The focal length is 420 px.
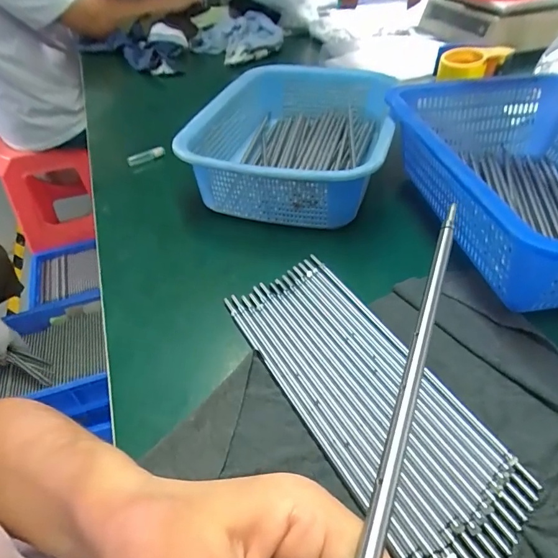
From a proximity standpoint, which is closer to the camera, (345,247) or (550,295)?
(550,295)

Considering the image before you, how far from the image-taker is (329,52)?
34.92 inches

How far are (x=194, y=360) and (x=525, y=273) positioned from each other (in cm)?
29.2

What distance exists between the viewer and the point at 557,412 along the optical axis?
320 millimetres

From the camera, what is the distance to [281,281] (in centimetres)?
43.5

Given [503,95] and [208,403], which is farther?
[503,95]

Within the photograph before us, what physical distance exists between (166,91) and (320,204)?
0.535 metres

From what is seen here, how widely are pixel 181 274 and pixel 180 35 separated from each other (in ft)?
2.050

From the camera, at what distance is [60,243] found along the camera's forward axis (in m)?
1.342

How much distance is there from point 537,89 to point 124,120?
0.844 metres

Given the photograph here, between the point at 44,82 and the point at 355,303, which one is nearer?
the point at 355,303

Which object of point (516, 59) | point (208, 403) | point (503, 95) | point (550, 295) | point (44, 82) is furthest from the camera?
point (44, 82)

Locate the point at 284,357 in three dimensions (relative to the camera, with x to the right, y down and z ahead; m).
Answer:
(0.005, 0.069, 0.372)

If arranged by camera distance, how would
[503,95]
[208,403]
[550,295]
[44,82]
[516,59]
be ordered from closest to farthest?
[208,403] < [550,295] < [503,95] < [516,59] < [44,82]

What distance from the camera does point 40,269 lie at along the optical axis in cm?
135.3

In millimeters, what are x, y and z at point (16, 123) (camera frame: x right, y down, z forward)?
(-647, -382, 1039)

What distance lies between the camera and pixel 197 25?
95.1cm

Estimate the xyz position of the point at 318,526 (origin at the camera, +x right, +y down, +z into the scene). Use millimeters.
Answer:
(13, 82, 140)

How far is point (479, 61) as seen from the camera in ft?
2.623

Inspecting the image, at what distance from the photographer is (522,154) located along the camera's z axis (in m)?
0.591

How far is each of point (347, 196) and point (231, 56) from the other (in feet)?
2.010

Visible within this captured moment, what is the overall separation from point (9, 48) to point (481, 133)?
0.959m

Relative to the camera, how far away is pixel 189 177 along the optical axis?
483 millimetres
